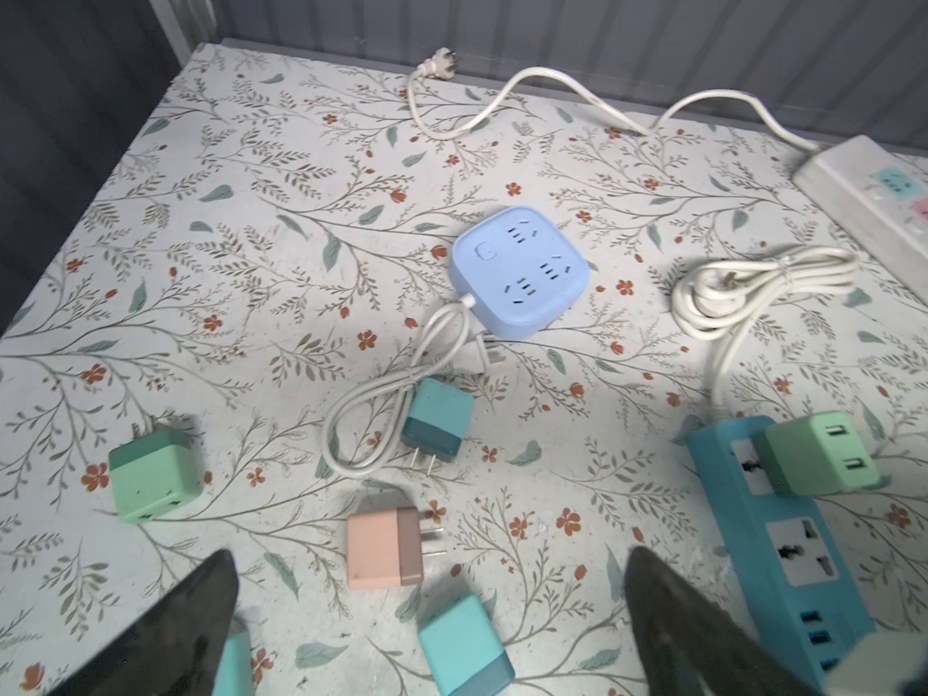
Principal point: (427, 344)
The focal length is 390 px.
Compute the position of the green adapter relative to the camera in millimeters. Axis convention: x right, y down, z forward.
(226, 56, 227)
